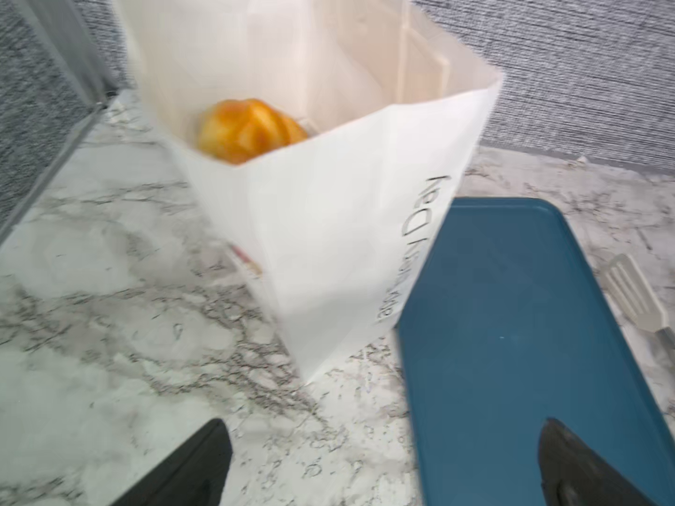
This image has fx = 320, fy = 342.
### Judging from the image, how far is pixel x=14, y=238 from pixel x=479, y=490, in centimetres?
About 53.8cm

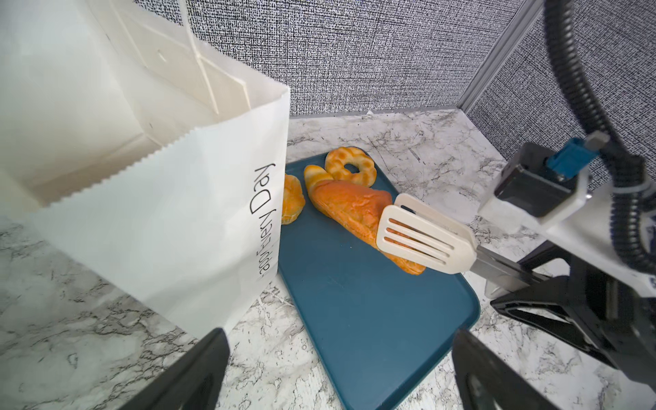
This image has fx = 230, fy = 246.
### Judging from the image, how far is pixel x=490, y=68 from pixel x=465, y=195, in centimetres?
About 42.8cm

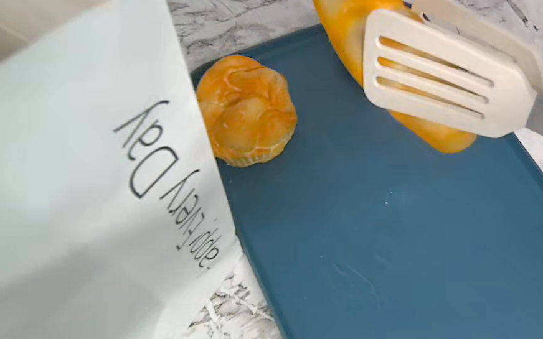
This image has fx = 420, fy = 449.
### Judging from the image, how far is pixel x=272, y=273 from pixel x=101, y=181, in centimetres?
About 21.4cm

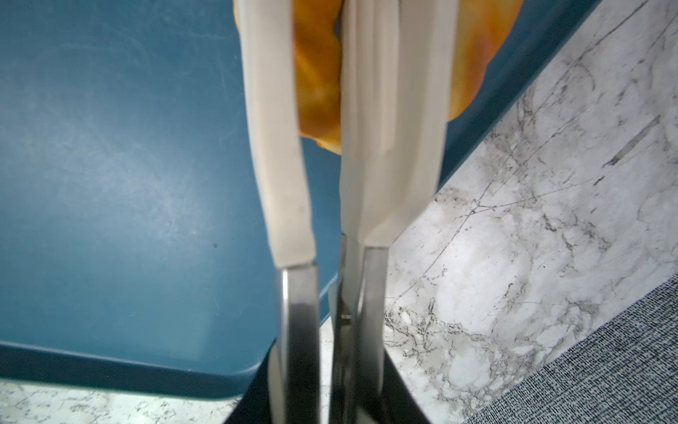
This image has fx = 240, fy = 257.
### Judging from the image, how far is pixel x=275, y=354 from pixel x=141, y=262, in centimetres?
About 8.9cm

